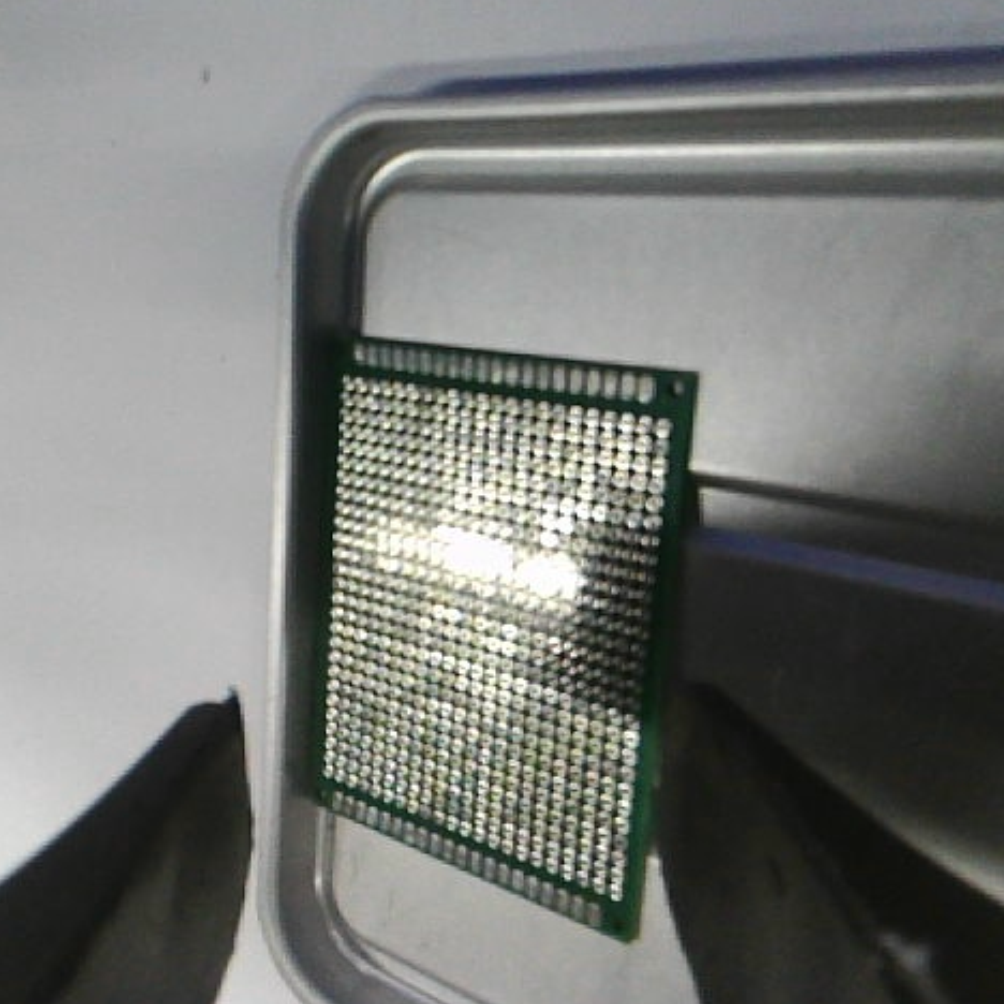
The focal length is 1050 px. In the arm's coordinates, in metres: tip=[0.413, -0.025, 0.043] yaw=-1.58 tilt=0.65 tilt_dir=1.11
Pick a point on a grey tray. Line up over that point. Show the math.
Grey tray: pixel (878, 256)
Where the gripper would land: (601, 694)
Error right in the image: about 0.035 m
Error up in the image: about 0.056 m
Image right, in the arm's axes = (cos(yaw), sin(yaw)) = (cos(-1.58), sin(-1.58)) = (-0.009, -1.000)
Image up, in the arm's axes = (-sin(yaw), cos(yaw)) = (1.000, -0.009)
Move = error right * image right + error up * image up = 0.035 * (-0.009, -1.000) + 0.056 * (1.000, -0.009) = (0.056, -0.036) m
Goal = tip + move = (0.413, -0.025) + (0.056, -0.036) = (0.469, -0.061) m
Length of the move = sqrt(0.056^2 + (-0.036)^2) = 0.067 m
Lined up before the move (within 0.02 m)? 0.067 >= 0.02, so no
